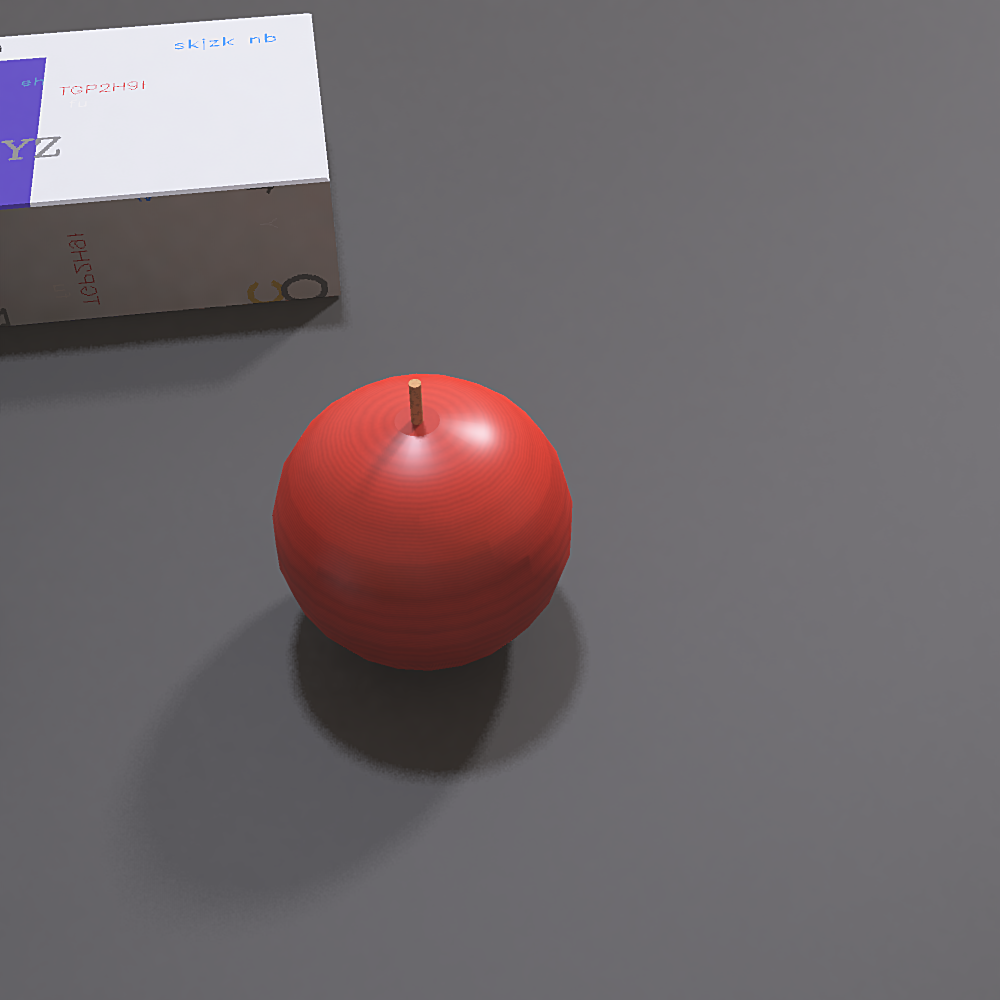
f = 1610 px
How much farther away does the spot at pixel (50, 266) sit than the spot at pixel (491, 830) in cm? Close to 10.0cm.
How much farther away does the spot at pixel (187, 165) sit than the spot at pixel (534, 720) in cm? Close to 7.8cm.
How much farther away does the spot at pixel (109, 13) sit than the spot at pixel (169, 108) in cm? Close to 11.4cm.
What depth would a depth sensor at the camera report for the spot at pixel (201, 215) in cm? 42.2cm, roughly.
